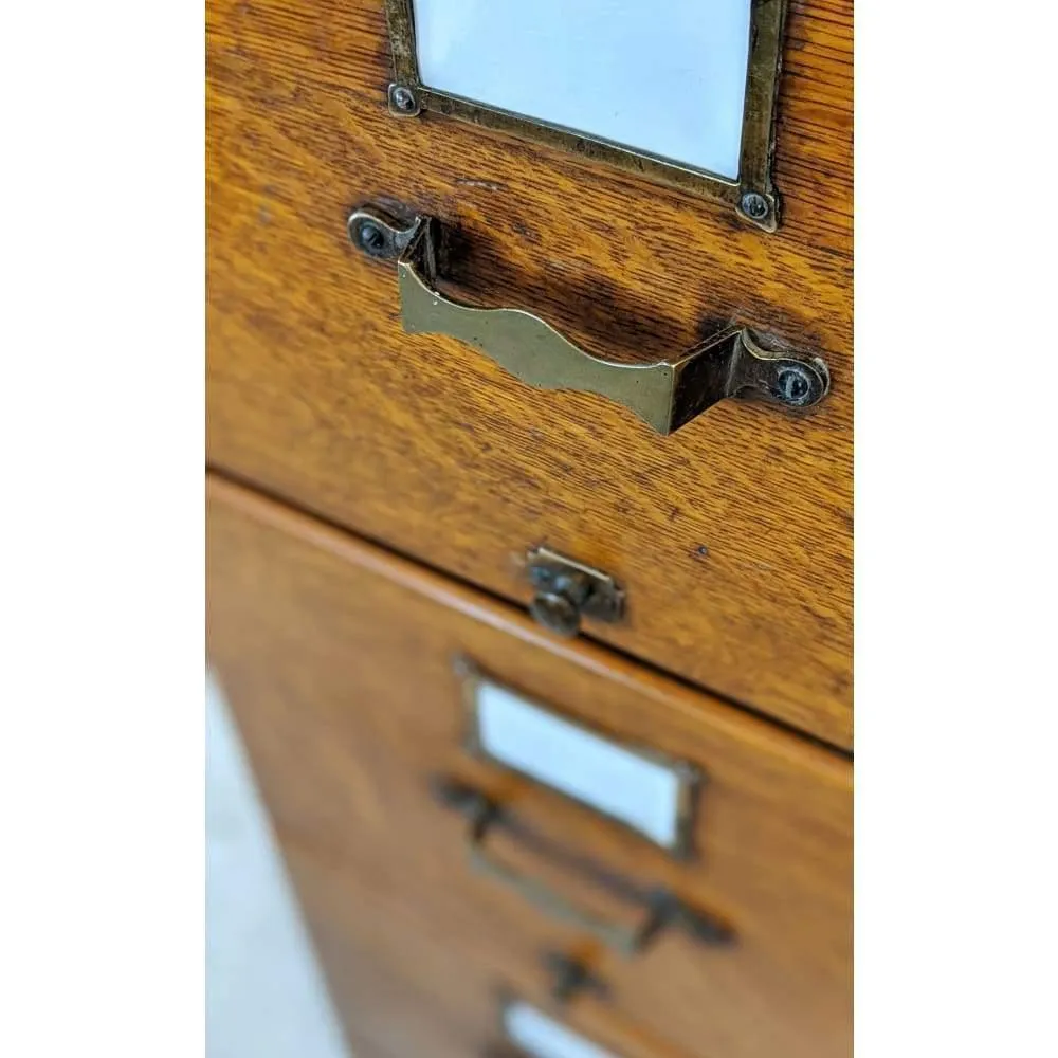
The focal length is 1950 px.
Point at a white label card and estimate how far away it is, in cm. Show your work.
Pixel: (580, 764)
Edges: (476, 707), (679, 817)
Apparent size = √((679 − 476)² + (817 − 707)²) = 231 px
Physical size ≈ 6.7 cm
Depth = focal length × physical size ÷ apparent size = 1950 × 6.7 ÷ 231 = 56.6 cm
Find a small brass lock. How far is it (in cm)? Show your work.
Pixel: (570, 593)
Edges: (526, 567), (620, 617)
Apparent size = √((620 − 526)² + (617 − 567)²) = 106 px
Physical size ≈ 2.8 cm
Depth = focal length × physical size ÷ apparent size = 1950 × 2.8 ÷ 106 = 51.5 cm
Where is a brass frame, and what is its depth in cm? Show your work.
Pixel: (646, 753)
Edges: (452, 667), (695, 819)
Apparent size = √((695 − 452)² + (819 − 667)²) = 287 px
Physical size ≈ 8.2 cm
Depth = focal length × physical size ÷ apparent size = 1950 × 8.2 ÷ 287 = 55.7 cm
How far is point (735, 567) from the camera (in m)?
0.465
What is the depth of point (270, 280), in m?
0.492
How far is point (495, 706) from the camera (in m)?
0.568
